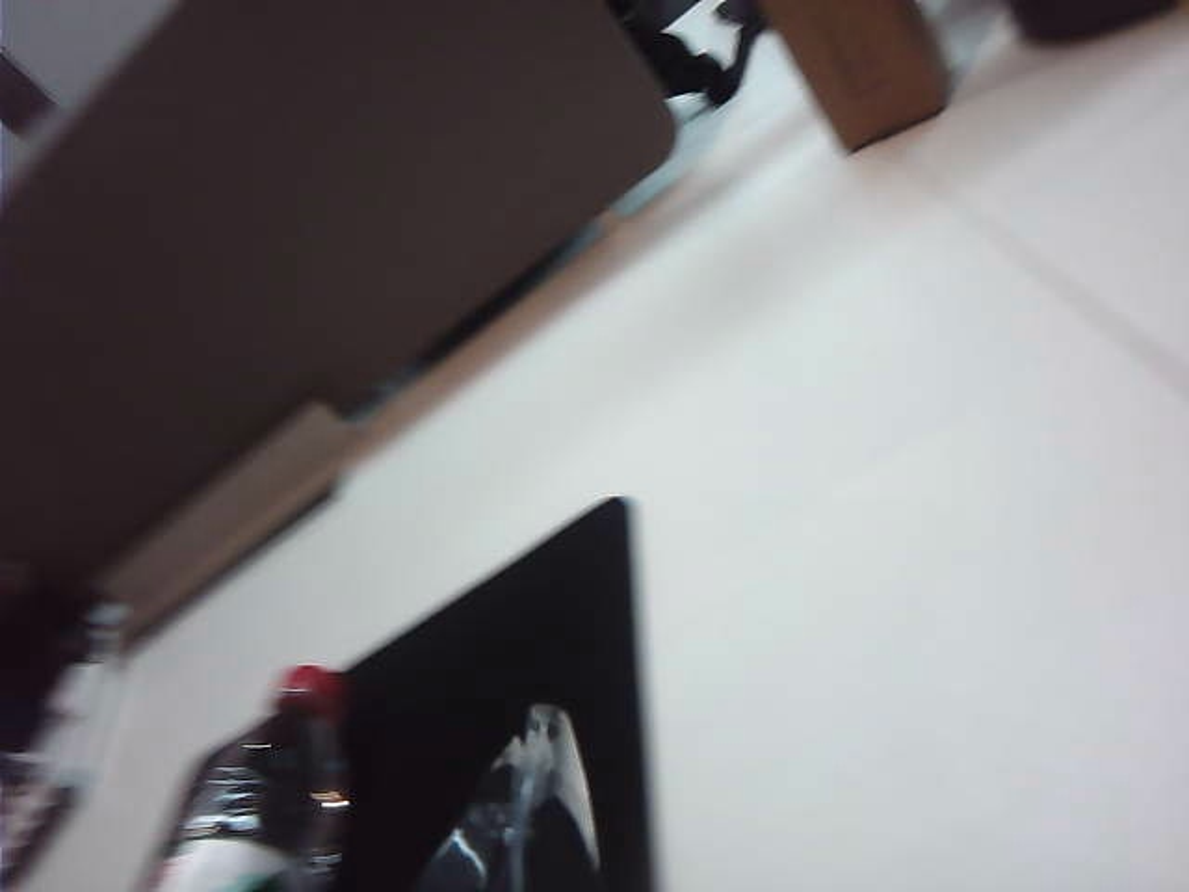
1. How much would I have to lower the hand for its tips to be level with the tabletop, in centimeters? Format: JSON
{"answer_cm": 14.9}
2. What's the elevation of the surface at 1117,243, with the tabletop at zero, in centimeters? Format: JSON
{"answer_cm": 0.0}
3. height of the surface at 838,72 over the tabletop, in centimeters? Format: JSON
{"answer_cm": 5.2}
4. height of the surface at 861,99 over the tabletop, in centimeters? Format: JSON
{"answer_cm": 3.0}
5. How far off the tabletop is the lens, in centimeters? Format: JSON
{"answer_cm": 21.0}
